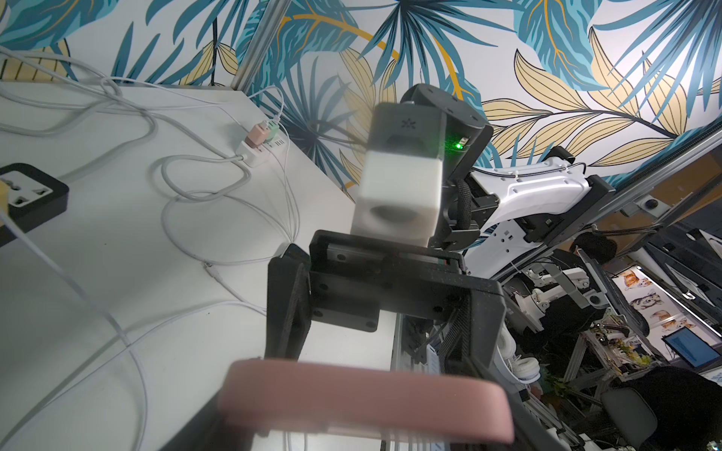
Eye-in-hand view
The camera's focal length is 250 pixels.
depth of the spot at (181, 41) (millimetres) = 544
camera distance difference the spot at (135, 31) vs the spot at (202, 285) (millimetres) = 107
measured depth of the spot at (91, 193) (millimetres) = 324
